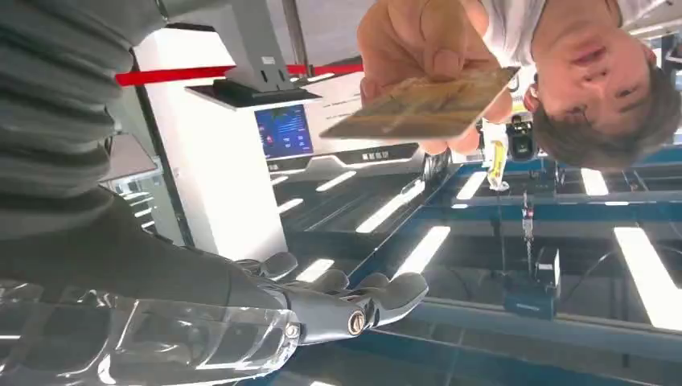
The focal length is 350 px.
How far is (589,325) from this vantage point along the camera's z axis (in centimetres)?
194.8

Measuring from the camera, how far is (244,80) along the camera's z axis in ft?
4.499

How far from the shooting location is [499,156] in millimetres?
1827

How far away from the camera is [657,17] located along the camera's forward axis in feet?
6.704

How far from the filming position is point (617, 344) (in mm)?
1875

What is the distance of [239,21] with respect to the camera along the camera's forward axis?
137.1 centimetres

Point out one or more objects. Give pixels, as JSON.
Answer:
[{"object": "card", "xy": [422, 105]}]

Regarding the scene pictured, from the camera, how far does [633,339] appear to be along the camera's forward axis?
5.993 ft
